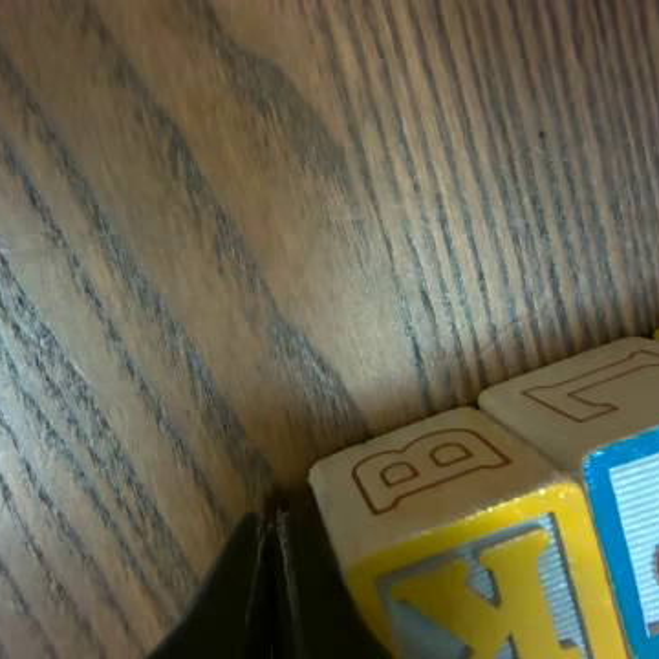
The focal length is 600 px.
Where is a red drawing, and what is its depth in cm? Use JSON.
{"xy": [447, 454], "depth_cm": 8.5}
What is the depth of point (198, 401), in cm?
9.7
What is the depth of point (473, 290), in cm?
9.6
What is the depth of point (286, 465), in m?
0.099
